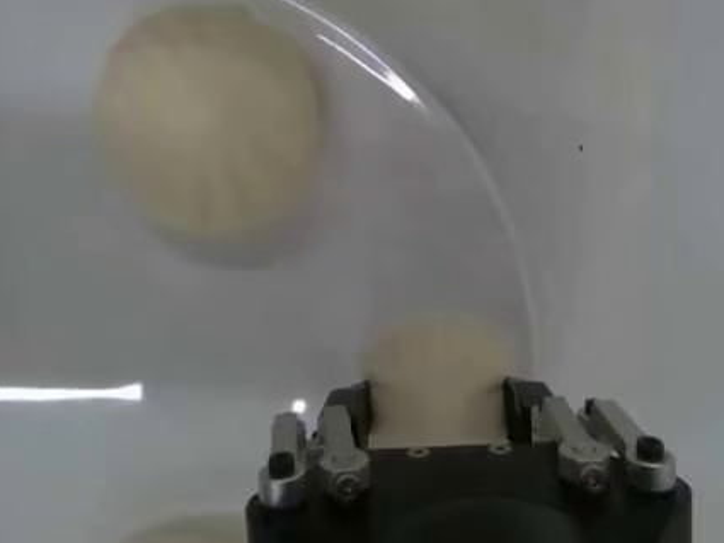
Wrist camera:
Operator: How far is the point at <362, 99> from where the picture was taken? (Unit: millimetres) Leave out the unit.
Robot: 241
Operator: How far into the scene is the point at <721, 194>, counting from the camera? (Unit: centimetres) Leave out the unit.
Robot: 30.1
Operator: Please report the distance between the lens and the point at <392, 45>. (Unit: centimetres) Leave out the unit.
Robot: 25.2
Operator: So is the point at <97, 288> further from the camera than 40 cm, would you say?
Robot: No
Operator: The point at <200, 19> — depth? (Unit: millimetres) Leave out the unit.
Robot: 208
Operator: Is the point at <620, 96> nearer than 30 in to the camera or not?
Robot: Yes
